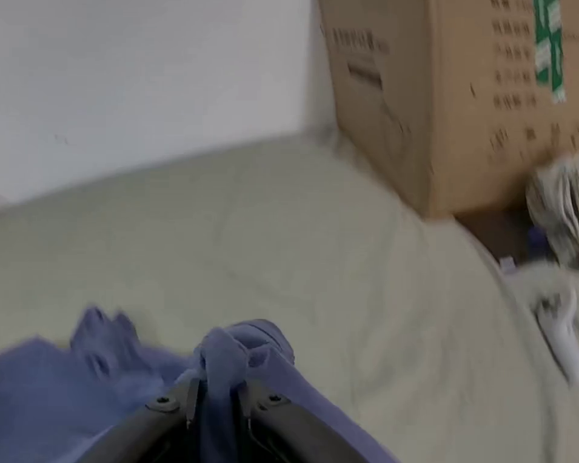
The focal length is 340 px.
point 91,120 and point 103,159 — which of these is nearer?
point 91,120

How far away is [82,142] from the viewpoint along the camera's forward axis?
3.254 ft

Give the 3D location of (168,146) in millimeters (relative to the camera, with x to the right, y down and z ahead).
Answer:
(-393, -283, 1065)

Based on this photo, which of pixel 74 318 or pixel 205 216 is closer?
pixel 74 318

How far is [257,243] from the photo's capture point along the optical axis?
618 mm

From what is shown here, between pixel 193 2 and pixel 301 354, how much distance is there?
97.4cm

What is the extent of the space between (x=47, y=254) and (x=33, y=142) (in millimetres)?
559

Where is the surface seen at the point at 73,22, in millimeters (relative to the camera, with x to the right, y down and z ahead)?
(-630, -657, 782)

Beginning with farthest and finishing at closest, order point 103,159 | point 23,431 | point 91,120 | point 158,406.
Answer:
point 103,159
point 91,120
point 23,431
point 158,406

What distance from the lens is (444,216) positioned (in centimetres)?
61.9

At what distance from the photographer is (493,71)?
0.475 m

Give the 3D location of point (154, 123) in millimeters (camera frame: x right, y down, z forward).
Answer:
(-426, -352, 1016)

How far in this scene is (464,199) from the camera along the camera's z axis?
23.77 inches

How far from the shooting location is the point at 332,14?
32.48 inches

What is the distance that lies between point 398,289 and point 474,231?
212 millimetres

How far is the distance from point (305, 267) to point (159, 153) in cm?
76.2

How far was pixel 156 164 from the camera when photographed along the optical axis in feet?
3.453

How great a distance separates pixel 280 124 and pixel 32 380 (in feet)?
3.236

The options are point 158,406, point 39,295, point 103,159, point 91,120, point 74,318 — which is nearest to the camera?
point 158,406

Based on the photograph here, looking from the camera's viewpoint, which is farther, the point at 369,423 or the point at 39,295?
the point at 39,295

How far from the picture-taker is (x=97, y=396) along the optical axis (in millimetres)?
366

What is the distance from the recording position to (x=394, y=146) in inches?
27.38

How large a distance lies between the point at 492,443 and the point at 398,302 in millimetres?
229
